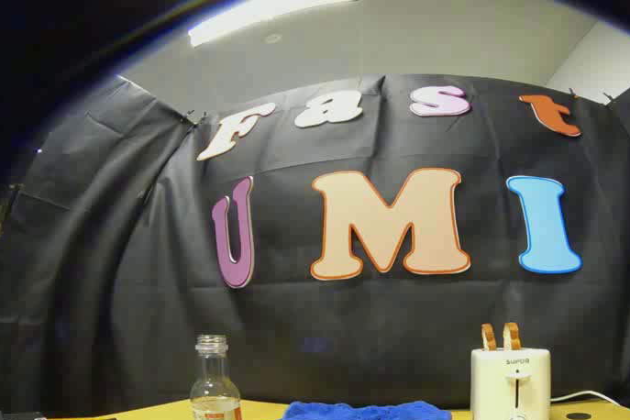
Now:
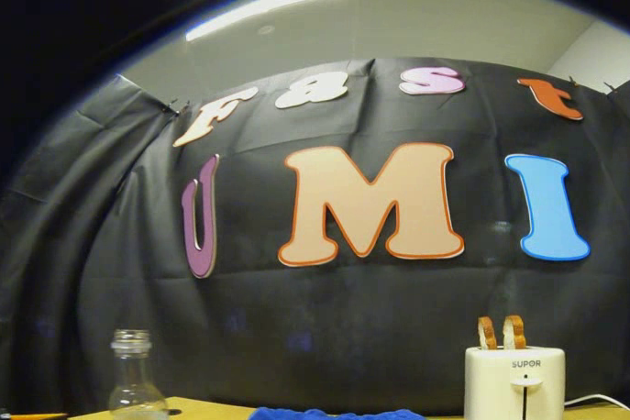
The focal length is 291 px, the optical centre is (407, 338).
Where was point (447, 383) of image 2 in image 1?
[455, 380]
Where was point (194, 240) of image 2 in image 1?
[229, 253]
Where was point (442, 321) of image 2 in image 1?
[451, 327]
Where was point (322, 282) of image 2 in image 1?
[348, 294]
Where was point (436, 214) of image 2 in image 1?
[447, 234]
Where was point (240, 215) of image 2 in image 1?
[273, 231]
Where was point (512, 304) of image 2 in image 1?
[511, 313]
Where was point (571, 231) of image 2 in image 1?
[565, 246]
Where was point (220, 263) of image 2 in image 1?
[256, 275]
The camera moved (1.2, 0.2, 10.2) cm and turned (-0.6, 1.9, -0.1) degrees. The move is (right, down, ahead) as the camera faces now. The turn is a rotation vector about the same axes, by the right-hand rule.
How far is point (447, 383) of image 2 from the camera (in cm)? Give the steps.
Same point in image 1: (455, 380)
Lens distortion: too large to triangulate
Depth by eye ≈ 59.6 cm
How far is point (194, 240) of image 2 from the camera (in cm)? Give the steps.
Same point in image 1: (229, 253)
Lens distortion: too large to triangulate
Depth by eye ≈ 55.6 cm
